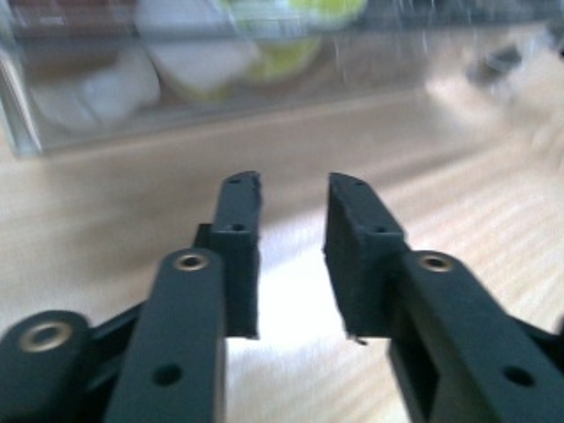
(1) What's the distance to pixel (295, 46) from the camera position?
a) 14.6 centimetres
b) 29.1 centimetres
c) 7.3 centimetres
Solution: a) 14.6 centimetres
(2) Report the depth value at pixel (402, 323).
a) 12.0 centimetres
b) 7.7 centimetres
Solution: b) 7.7 centimetres
(3) Camera distance of pixel (281, 304)?
a) 14.9 centimetres
b) 31.2 centimetres
Solution: a) 14.9 centimetres
